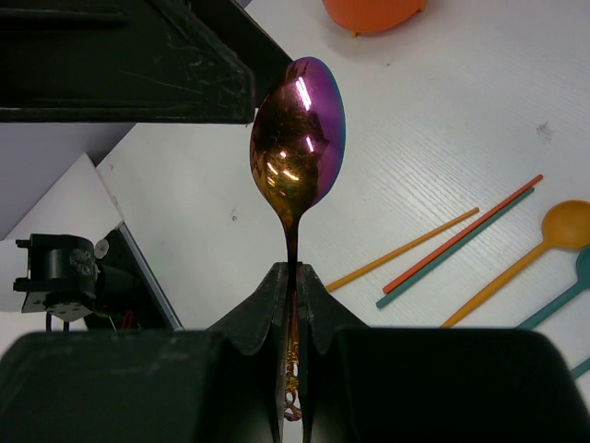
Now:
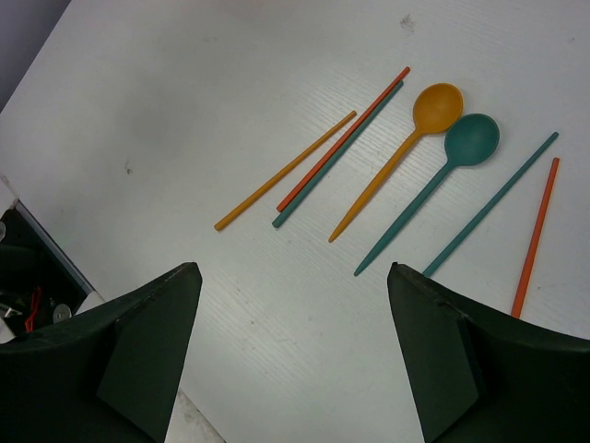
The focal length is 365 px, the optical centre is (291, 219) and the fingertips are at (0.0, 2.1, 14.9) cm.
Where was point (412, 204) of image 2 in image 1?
[533, 318]
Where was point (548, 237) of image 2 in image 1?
out of view
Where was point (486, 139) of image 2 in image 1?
out of view
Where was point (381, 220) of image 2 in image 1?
[495, 324]
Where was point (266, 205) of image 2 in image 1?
[371, 283]
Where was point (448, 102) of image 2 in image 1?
[586, 222]
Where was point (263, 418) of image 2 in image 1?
out of view
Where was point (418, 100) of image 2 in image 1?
[551, 212]
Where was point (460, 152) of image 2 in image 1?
out of view
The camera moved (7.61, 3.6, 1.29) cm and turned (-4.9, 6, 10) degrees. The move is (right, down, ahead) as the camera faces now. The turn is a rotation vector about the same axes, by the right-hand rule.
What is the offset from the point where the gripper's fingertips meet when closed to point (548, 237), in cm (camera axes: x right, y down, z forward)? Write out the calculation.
Same point in image 1: out of view, so can't triangulate
Depth ≈ 28.7 cm
Right of the camera ≈ 20.5 cm
Down from the camera ≈ 1.4 cm
Offset = (right, down, depth) - fingertips = (20.5, 1.4, 28.7) - (0.0, 2.1, 14.9) = (20.5, -0.7, 13.8) cm
Would closing now pinch that exact spot? no
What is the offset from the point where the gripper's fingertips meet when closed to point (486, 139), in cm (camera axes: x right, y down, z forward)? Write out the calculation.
Same point in image 1: out of view, so can't triangulate
Depth ≈ 29.8 cm
Right of the camera ≈ 16.1 cm
Down from the camera ≈ -6.6 cm
Offset = (right, down, depth) - fingertips = (16.1, -6.6, 29.8) - (0.0, 2.1, 14.9) = (16.1, -8.7, 14.9) cm
Would closing now pinch that exact spot? no
